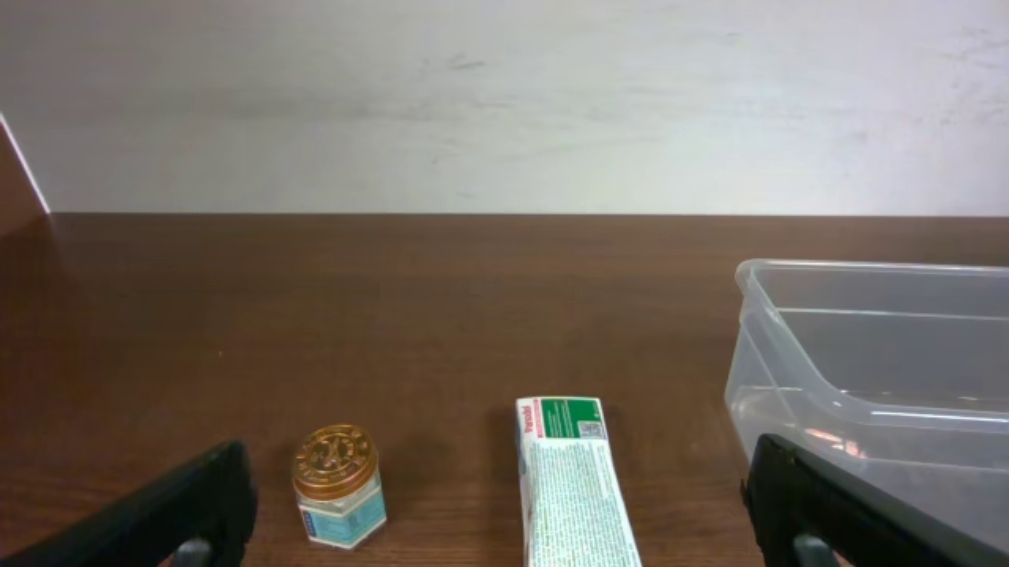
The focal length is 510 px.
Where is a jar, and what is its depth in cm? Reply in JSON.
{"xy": [338, 482], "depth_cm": 23.7}
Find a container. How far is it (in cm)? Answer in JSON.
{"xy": [871, 372], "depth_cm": 34.2}
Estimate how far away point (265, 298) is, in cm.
46.4
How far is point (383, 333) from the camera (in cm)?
41.8
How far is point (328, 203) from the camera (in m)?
0.630
